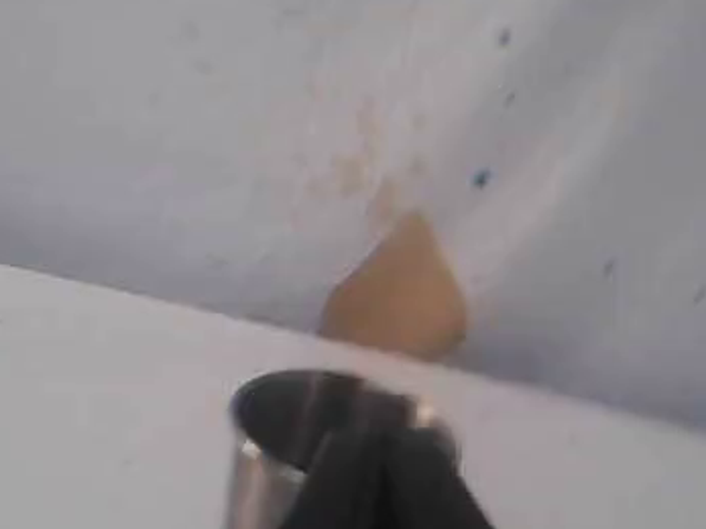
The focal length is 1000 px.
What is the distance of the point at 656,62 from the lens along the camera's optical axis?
71.5 centimetres

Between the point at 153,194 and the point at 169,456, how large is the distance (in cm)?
29.0

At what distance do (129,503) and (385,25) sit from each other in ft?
1.279

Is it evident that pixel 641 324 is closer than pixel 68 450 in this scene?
No

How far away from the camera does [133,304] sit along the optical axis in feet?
2.355

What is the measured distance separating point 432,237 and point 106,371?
0.277 m

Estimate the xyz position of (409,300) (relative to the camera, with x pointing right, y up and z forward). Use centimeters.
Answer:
(4.5, -2.8, 79.3)

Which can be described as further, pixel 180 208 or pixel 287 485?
pixel 180 208

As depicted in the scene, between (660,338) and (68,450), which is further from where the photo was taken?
(660,338)

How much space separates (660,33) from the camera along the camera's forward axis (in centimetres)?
70.7

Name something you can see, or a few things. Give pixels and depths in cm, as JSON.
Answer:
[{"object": "steel tumbler", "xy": [255, 495], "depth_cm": 35.9}]

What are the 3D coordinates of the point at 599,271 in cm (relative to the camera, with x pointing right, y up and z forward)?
(19.0, -0.5, 77.2)

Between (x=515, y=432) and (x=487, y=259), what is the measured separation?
16.5cm

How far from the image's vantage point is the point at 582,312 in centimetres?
78.5

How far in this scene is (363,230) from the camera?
2.549 ft

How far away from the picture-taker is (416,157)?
0.754 metres

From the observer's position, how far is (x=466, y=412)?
0.669 m

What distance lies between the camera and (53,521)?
0.471 m
